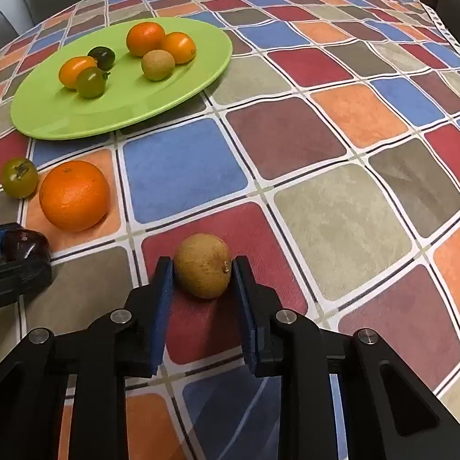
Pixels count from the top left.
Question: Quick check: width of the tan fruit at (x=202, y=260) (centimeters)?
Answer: 2.4 cm

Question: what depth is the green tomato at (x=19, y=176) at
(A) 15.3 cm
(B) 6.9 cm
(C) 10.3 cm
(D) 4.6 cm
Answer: A

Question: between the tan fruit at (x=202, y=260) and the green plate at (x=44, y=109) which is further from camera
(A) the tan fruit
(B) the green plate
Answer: B

